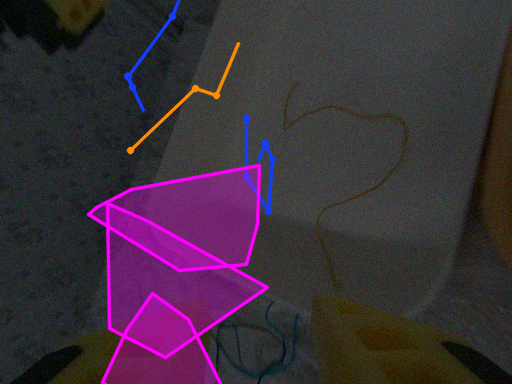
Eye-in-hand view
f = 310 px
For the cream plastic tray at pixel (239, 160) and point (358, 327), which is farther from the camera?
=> the cream plastic tray at pixel (239, 160)
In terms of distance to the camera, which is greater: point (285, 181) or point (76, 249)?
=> point (76, 249)
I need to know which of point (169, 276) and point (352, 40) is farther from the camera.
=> point (169, 276)
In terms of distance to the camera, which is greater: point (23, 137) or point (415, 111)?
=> point (23, 137)
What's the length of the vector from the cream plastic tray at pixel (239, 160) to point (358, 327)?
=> 0.292 m
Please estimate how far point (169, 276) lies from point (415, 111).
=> 0.310 m
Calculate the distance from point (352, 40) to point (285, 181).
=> 0.154 m
